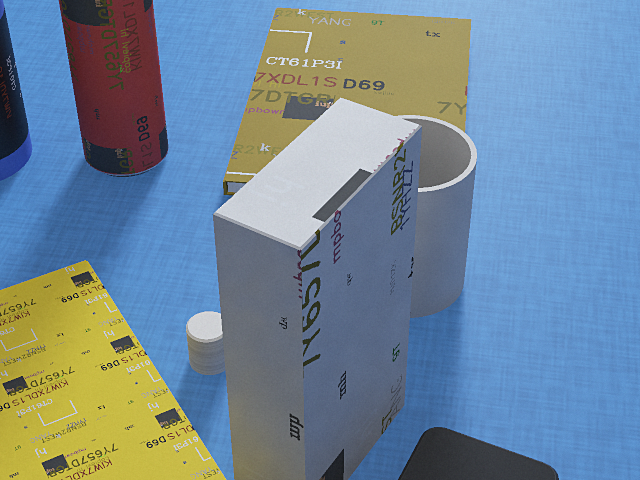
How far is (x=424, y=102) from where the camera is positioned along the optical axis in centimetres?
77.8

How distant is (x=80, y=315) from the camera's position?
62.2 cm

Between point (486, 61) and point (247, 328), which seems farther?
point (486, 61)

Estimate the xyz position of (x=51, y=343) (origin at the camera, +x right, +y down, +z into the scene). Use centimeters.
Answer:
(-13.8, 5.3, 60.7)

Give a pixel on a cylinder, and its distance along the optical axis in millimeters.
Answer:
(206, 343), 592 millimeters

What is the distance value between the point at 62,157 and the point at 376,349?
1.018 feet

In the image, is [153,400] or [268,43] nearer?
[153,400]

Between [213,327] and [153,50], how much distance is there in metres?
0.188

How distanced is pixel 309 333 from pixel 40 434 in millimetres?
175

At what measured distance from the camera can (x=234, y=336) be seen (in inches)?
18.74

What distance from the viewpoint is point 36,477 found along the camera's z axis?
54.2cm

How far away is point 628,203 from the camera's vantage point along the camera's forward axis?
71.5cm

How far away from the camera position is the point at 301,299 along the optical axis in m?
0.439

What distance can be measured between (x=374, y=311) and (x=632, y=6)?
1.598ft

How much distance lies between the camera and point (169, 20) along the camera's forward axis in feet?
2.892

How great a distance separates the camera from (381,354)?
536 mm

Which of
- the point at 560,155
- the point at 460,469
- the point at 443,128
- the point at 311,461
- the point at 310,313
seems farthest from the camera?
the point at 560,155

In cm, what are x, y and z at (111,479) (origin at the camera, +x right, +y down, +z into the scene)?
(-9.5, 11.0, 54.1)
